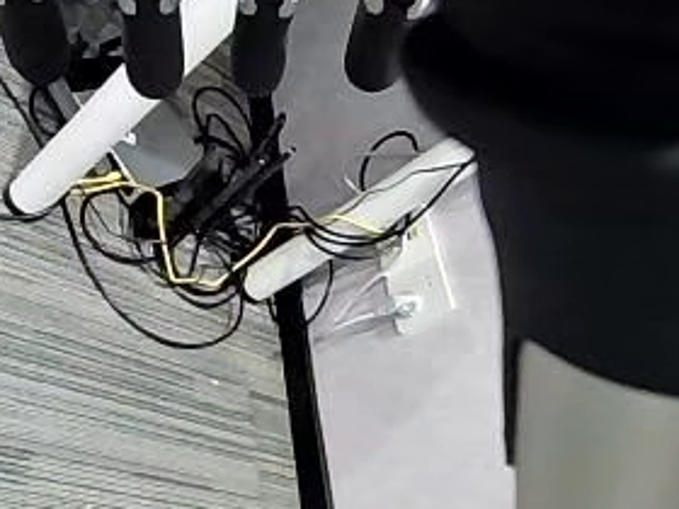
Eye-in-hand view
The real-world distance between the spot at (44, 267) and the spot at (64, 401) is approximately 6 inches.
The real-world distance between the spot at (624, 483) and the spot at (112, 163) is approximately 36 inches.
The real-world distance between the spot at (149, 350) and the spot at (588, 284) is approximately 32 inches.
